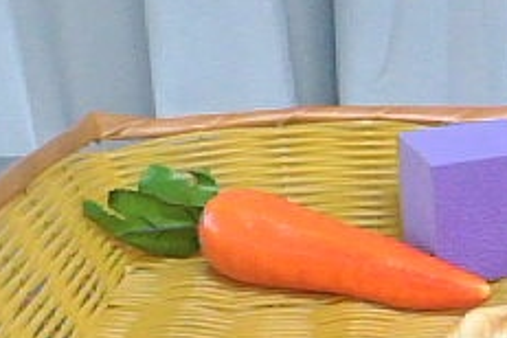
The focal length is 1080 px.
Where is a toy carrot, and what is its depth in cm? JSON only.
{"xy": [255, 235], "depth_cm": 48.2}
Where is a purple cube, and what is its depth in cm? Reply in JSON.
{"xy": [479, 207], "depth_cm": 48.1}
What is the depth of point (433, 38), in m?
0.734
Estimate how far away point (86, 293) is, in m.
0.465
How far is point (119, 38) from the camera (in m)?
0.768
